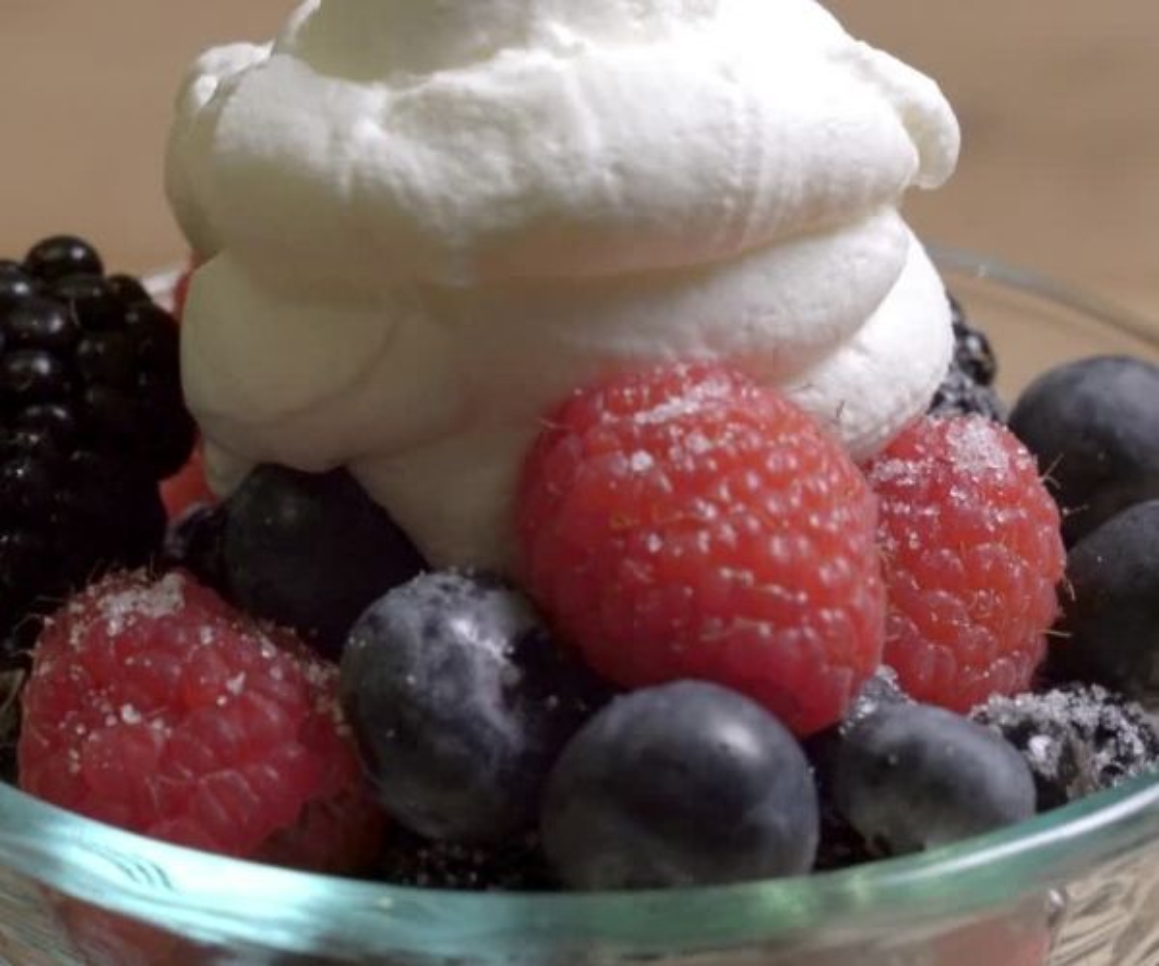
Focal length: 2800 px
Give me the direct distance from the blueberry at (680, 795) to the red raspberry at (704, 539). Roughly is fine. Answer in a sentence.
Taking depth into account, the blueberry at (680, 795) and the red raspberry at (704, 539) are 17 millimeters apart.

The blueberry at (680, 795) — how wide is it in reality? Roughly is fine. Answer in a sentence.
The width of the blueberry at (680, 795) is 15 millimeters.

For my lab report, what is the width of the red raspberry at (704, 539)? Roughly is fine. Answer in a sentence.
To grasp the red raspberry at (704, 539), the gripper must open about 19 millimeters.

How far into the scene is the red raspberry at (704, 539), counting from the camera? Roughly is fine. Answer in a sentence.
The camera is separated from the red raspberry at (704, 539) by 160 millimeters.

